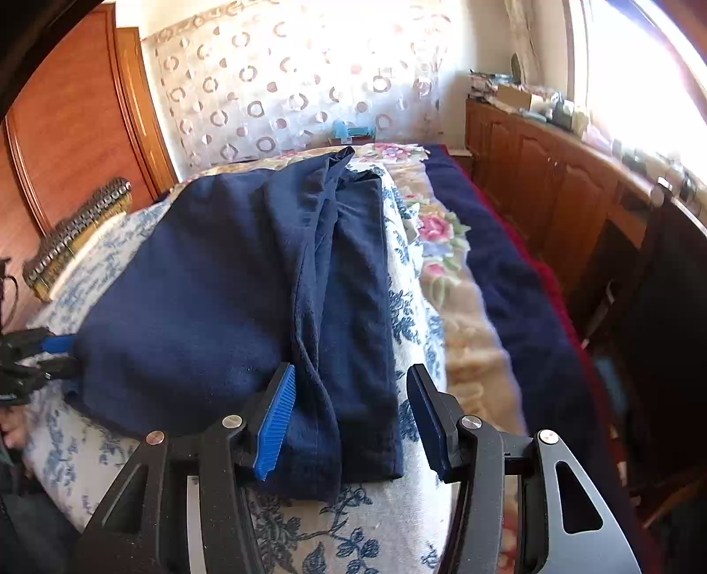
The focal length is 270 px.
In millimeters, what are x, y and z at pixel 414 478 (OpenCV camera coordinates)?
(33, 85, 120)

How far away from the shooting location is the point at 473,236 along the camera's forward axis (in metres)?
0.733

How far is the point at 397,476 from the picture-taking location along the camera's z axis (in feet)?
0.389

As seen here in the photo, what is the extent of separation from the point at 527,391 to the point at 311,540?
470 millimetres

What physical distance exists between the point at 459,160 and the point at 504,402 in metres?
1.988

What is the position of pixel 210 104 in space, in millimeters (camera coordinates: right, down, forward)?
(-1067, -1591, 1582)

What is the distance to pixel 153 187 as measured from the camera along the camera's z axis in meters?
1.155

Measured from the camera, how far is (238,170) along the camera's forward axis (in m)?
1.265

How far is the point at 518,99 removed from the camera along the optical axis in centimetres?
109.6

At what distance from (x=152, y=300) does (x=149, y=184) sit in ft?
4.751

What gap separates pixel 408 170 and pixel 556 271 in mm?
866

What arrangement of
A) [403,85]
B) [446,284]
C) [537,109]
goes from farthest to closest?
[403,85], [537,109], [446,284]

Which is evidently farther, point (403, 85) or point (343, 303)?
point (403, 85)

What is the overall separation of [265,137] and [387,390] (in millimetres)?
2285

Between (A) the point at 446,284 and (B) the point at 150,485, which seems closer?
(B) the point at 150,485

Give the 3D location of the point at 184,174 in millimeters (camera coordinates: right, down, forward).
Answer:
(-1443, -1189, 2006)

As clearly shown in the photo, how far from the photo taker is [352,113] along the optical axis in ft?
5.762

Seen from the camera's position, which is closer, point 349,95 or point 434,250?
point 434,250

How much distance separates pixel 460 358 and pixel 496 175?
1615 mm

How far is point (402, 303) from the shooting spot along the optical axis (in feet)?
0.631

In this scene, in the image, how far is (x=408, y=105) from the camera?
5.563ft

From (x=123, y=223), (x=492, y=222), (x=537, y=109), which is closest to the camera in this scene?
(x=123, y=223)

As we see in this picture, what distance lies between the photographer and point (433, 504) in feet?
0.370
